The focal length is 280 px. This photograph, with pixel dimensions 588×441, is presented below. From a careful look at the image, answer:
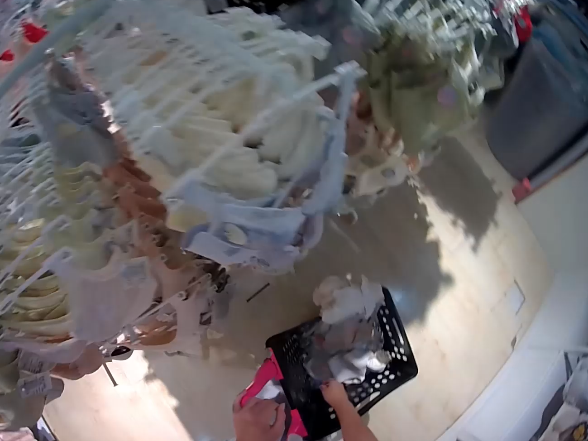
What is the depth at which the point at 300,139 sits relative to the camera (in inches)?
15.29

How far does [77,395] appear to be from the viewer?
41.20 inches

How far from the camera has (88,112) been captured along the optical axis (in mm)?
467

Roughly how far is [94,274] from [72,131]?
35.8 centimetres

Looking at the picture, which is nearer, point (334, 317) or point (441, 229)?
point (334, 317)

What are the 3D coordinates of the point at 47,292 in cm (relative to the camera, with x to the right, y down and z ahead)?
(-41.5, 11.8, 32.4)

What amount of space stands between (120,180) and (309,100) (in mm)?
663

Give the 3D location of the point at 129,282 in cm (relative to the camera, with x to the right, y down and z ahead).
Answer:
(-25.1, 9.5, 36.6)

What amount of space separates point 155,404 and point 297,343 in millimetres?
881

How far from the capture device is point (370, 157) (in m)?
0.759

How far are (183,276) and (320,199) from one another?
473mm

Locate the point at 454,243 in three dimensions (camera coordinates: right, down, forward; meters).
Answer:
(0.911, 0.112, 1.380)

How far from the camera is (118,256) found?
1.149 feet

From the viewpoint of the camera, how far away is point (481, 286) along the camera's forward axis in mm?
1301

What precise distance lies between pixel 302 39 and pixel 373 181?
0.533 m

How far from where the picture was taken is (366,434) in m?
0.454

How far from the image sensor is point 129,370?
3.926 feet

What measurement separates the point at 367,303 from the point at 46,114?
3.337 feet

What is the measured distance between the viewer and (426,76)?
1.224 ft
